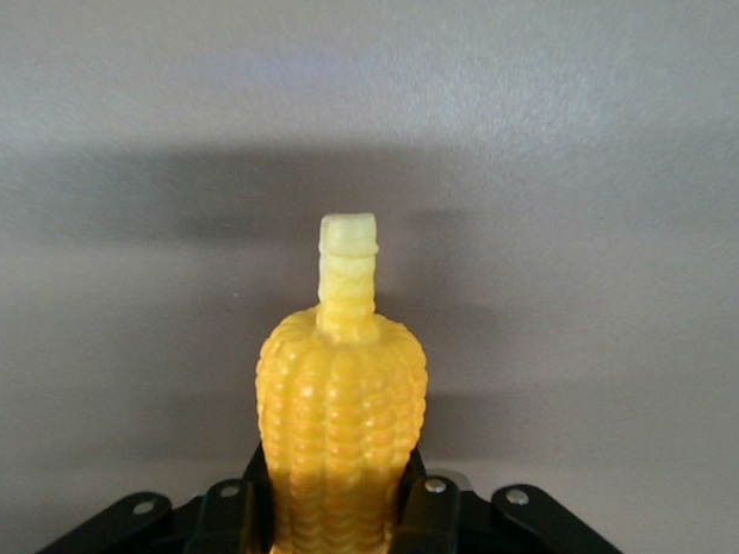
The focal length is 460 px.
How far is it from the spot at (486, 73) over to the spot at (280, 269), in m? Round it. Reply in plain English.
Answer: Somewhere around 0.09 meters.
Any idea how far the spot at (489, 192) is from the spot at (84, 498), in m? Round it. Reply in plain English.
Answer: I get 0.19 meters.
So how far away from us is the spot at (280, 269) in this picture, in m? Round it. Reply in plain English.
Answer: About 0.15 meters from the camera.
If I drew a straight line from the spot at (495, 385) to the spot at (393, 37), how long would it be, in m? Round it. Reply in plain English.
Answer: Roughly 0.12 meters in a straight line.
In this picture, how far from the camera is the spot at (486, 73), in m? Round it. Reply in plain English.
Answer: Depth: 0.13 meters.
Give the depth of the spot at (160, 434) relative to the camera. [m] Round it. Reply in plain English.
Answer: I'd say 0.17 meters.
